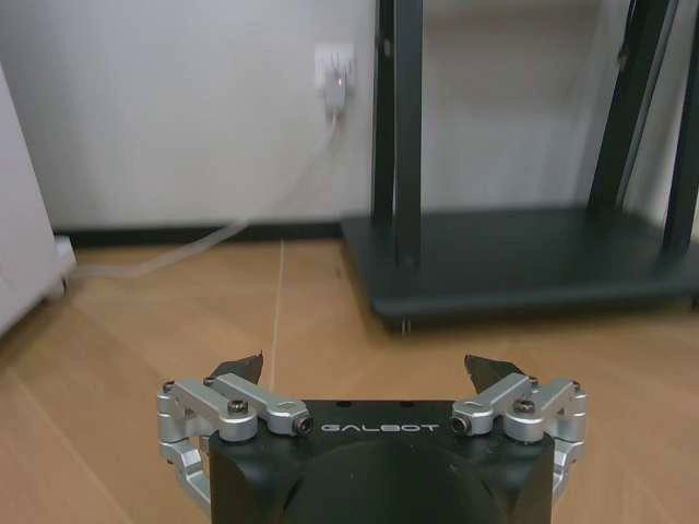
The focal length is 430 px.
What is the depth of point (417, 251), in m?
0.711
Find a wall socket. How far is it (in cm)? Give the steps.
Location: (335, 55)
Edges: (315, 68), (354, 68)
Size in pixels = 354 - 315 = 39 px
Actual size ≈ 8.1 cm
Distance = focal length · actual size / size in pixels = 430 · 8.1 / 39 = 89.3 cm
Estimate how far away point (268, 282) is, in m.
0.865
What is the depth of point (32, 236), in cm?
66.7
